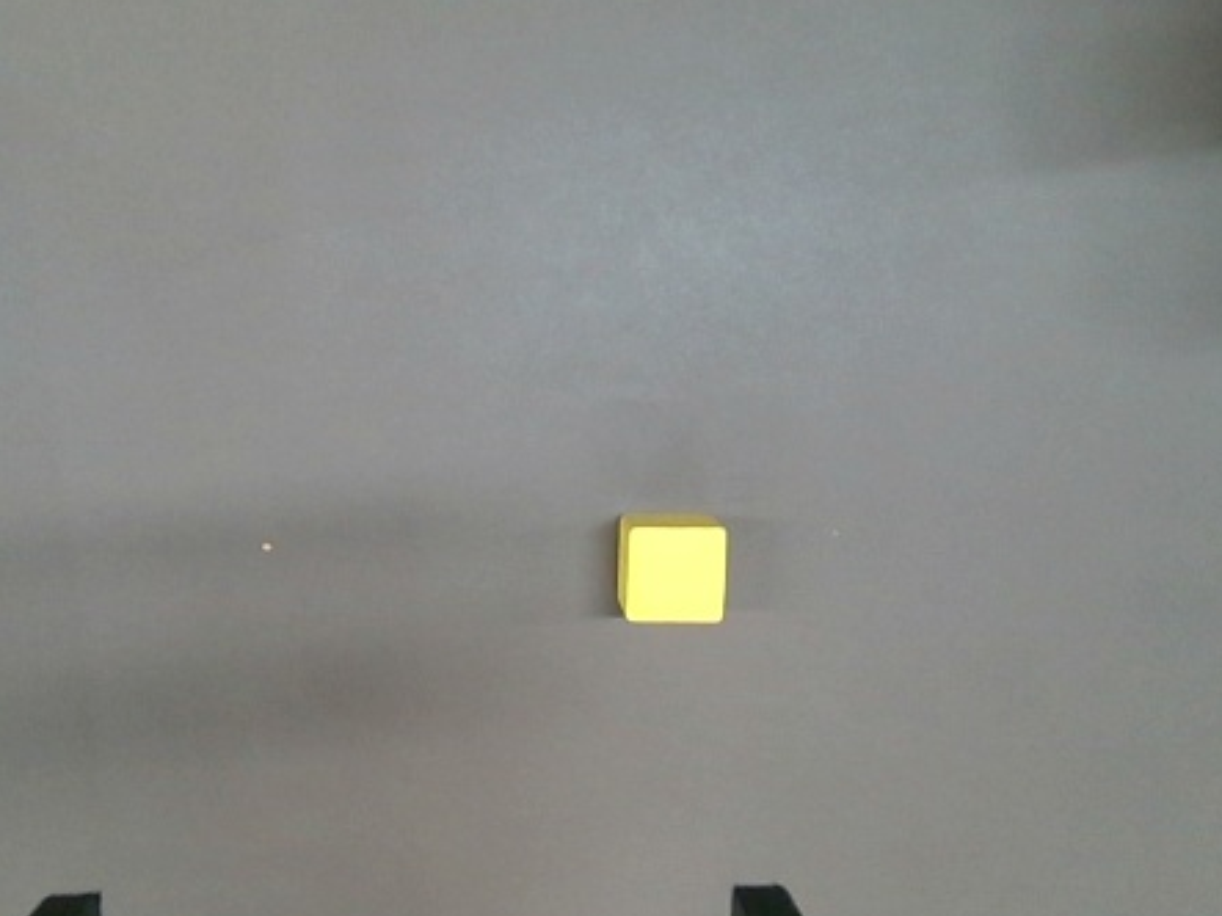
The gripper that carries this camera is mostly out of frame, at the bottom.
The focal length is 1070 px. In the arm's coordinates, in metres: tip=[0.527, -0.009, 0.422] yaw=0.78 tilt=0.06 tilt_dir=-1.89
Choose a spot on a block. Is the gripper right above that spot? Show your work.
Block: at (668, 550)
Going straight down, the gripper lands at: (500, 518)
Gap right in the picture ≈ 0.088 m
Gap up in the picture ≈ -0.011 m
Picture right, in the arm's axes = (cos(yaw), sin(yaw)) = (cos(0.78), sin(0.78)) = (0.711, 0.703)
Picture up, in the arm's axes = (-sin(yaw), cos(yaw)) = (-0.703, 0.711)
Move = gap right × picture right + gap up × picture up = 0.088 × (0.711, 0.703) + (-0.011) × (-0.703, 0.711) = (0.070, 0.054) m
Goal = tip + move = (0.527, -0.009) + (0.070, 0.054) = (0.597, 0.045) m
Length of the move = √(0.070² + 0.054²) = 0.088 m
Lined up (within 0.02 m)? 0.088 ≥ 0.02, so no
